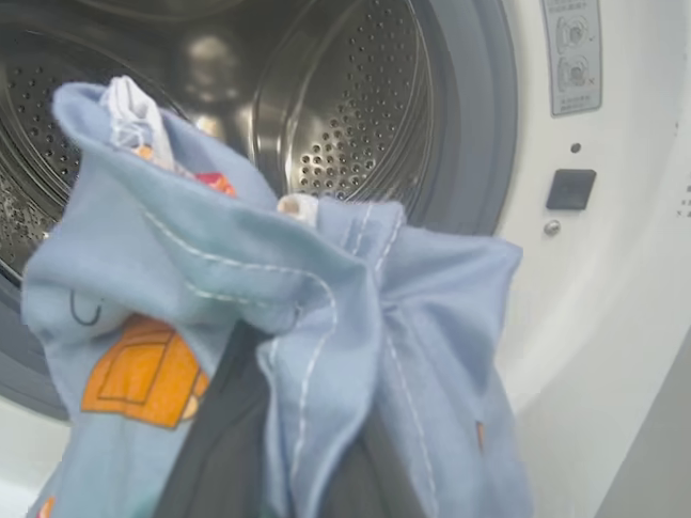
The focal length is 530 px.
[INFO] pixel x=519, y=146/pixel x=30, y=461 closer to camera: pixel x=519, y=146
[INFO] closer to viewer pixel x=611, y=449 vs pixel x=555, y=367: pixel x=555, y=367
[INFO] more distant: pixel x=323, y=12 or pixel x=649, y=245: pixel x=323, y=12
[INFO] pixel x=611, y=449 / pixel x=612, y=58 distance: 24.8 cm
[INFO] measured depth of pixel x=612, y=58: 23.8 cm
